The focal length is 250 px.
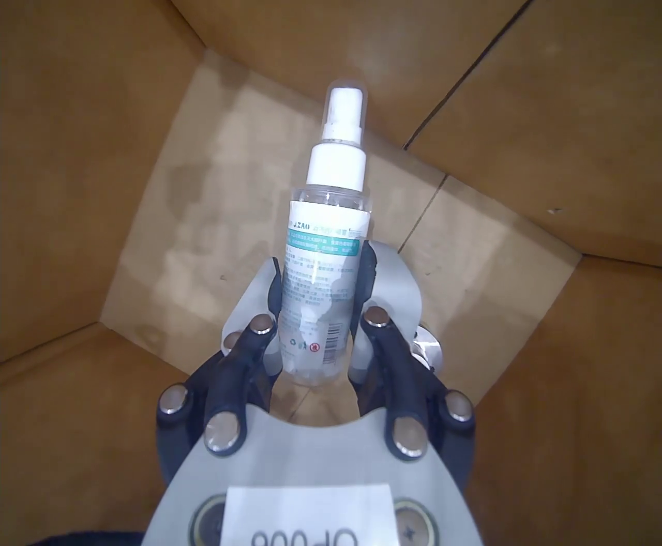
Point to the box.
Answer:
(207, 207)

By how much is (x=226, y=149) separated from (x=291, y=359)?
136mm

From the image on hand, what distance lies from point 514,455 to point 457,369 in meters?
0.057

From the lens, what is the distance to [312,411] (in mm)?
188

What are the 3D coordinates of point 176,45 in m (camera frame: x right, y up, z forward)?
(-0.085, 0.126, 0.134)

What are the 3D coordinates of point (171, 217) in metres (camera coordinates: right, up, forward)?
(-0.106, 0.032, 0.171)

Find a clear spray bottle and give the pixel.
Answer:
[326, 248]

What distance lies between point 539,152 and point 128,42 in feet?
0.626

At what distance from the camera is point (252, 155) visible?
16.0 centimetres

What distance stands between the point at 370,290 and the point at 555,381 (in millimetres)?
136

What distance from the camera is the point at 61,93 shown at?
0.096 meters

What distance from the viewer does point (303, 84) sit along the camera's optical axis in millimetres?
139

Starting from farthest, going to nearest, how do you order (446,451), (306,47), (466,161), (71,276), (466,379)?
(466,379) → (71,276) → (466,161) → (306,47) → (446,451)

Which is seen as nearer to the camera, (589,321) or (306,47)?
(306,47)

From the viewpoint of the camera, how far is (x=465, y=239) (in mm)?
159

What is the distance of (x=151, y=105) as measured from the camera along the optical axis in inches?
5.60

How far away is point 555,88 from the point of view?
2.43 inches

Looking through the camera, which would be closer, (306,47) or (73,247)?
(306,47)

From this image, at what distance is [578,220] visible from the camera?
11.8 centimetres
